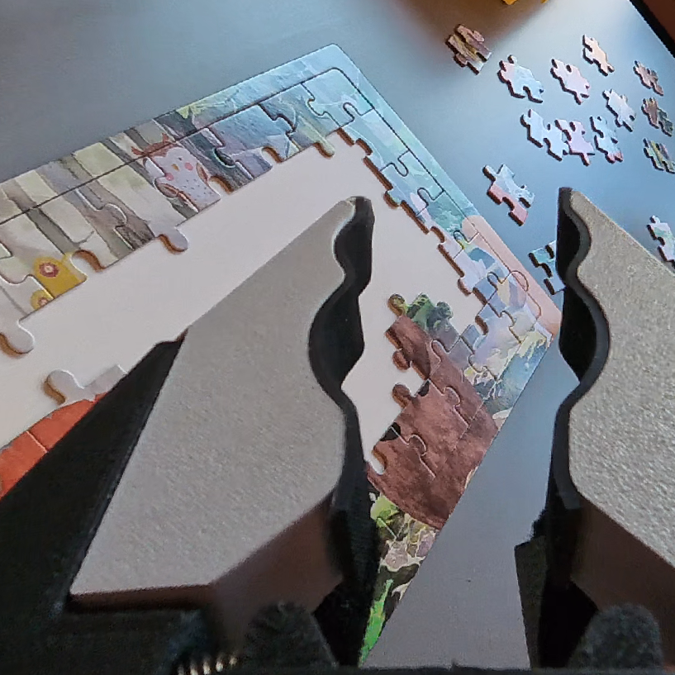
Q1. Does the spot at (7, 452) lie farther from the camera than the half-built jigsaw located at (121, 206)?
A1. No

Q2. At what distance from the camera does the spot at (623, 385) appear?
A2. 8.1 cm

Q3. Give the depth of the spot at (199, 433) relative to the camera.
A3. 8.6 cm

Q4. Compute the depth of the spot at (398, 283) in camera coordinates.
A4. 33.8 cm

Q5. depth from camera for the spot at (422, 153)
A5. 38.2 cm

